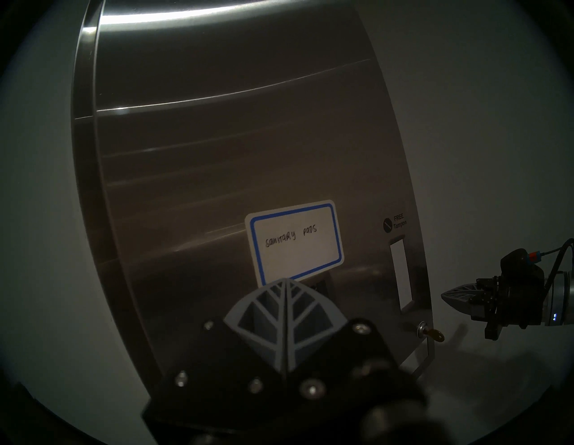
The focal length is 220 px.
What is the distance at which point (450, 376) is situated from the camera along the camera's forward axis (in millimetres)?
487

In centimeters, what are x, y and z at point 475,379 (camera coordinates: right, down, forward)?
(51.6, 42.7, 44.9)

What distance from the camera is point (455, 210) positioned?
45.6 centimetres

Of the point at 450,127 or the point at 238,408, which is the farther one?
the point at 450,127

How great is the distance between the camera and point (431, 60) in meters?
0.405

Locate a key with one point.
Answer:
(434, 336)

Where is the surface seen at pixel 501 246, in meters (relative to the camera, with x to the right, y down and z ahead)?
(0.492, 0.052, 0.414)

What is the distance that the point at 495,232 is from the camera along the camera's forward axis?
0.417 meters

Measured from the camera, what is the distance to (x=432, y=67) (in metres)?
0.407

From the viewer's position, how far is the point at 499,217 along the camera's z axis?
0.406 meters

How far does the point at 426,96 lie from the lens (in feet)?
1.405

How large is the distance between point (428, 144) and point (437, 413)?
0.738 meters

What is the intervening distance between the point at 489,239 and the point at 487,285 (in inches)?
8.75

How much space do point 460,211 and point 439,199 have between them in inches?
2.15

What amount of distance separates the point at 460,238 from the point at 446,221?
52mm

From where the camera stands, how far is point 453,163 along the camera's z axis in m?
0.434

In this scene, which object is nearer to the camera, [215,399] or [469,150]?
[215,399]
